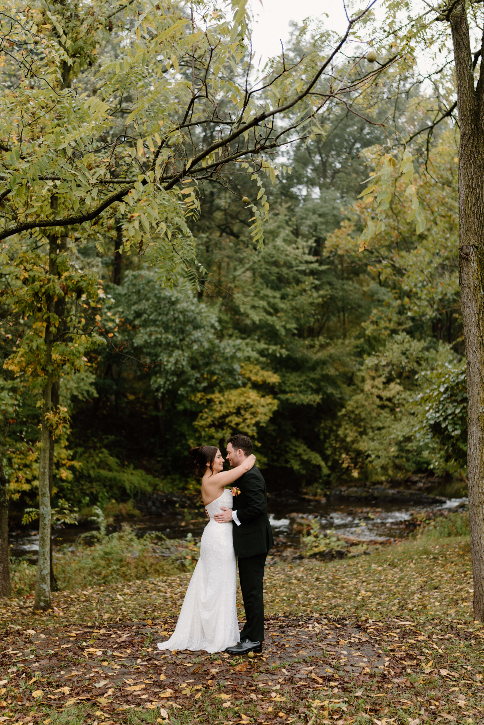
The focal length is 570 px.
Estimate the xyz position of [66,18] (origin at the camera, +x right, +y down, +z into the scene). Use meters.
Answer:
(-2.44, -4.76, 7.85)

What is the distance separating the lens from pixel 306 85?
4428mm

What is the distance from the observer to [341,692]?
4.31 meters

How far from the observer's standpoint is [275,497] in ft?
73.7

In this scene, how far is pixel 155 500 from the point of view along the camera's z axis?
65.4ft

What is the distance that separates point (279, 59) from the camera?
4.90 m

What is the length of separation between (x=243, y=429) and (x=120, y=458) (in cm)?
539

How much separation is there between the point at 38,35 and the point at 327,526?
14503 millimetres

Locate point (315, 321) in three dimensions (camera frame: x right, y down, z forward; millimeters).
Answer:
(3549, -1961, 27444)

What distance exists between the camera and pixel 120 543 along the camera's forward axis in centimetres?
1148

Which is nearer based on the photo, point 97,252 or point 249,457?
point 249,457

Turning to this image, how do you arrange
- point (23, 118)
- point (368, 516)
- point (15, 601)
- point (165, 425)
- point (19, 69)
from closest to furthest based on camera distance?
point (23, 118), point (19, 69), point (15, 601), point (368, 516), point (165, 425)

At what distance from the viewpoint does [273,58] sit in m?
4.79

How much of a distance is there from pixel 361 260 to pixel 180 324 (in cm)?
795

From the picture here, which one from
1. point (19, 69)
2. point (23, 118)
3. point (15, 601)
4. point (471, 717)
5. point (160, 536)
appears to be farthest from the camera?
point (160, 536)

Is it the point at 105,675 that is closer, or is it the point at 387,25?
the point at 105,675

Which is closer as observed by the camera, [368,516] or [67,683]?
[67,683]

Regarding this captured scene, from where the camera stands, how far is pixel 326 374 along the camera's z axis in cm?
2451

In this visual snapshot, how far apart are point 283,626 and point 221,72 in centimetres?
558

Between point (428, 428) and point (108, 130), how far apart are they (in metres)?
9.09

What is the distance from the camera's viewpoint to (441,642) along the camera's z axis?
5.54m

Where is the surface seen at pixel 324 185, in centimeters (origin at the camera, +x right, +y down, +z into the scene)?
(404, -872, 2787)

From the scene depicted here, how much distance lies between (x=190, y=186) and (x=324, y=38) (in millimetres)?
1947
